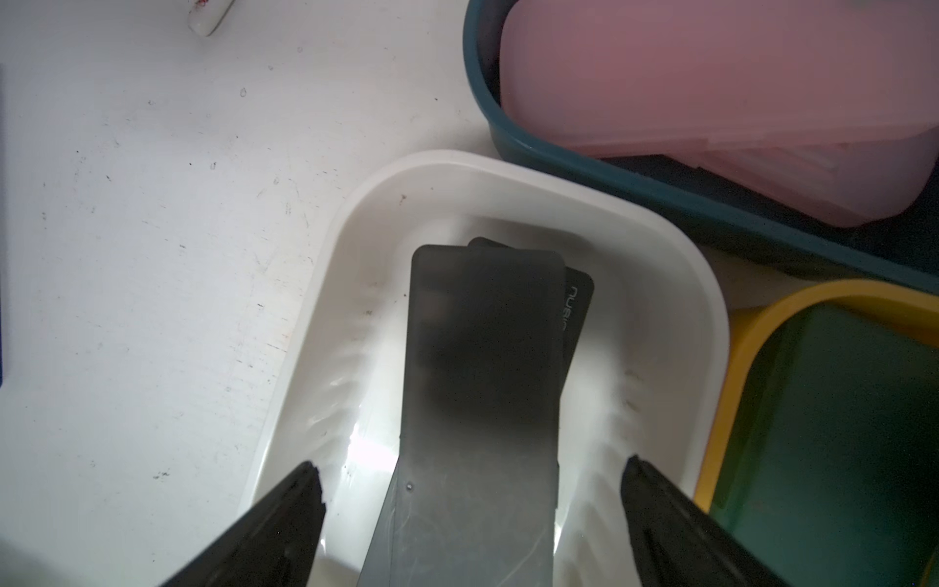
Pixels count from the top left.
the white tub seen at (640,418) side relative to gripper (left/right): right
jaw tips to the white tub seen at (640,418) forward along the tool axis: 5.5 cm
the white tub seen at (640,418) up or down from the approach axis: down
